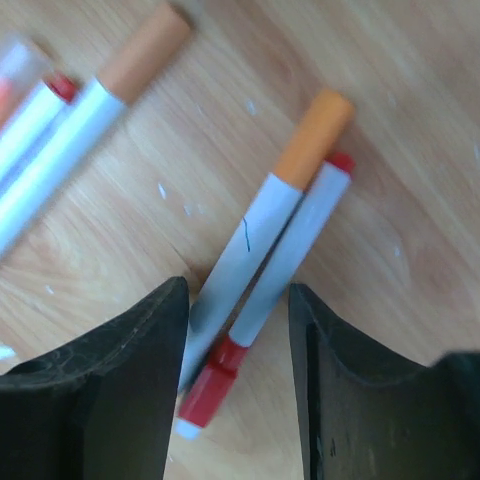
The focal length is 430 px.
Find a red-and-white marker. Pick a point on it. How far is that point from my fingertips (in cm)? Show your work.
Where the fingertips would meet: at (236, 289), depth ≈ 14.9 cm
Red-and-white marker: at (203, 399), depth ≈ 15.2 cm
Ahead = object depth − fingertip depth = 15.2 − 14.9 = 0.3 cm
Right of the fingertips ≈ -1.2 cm
Down from the fingertips ≈ 4.0 cm
Straight-line distance = √(ahead² + right² + down²) = √(0.3² + (-1.2)² + 4.0²) = 4.2 cm
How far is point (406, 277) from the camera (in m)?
0.149
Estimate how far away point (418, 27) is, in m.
0.130
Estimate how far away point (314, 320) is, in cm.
10.2
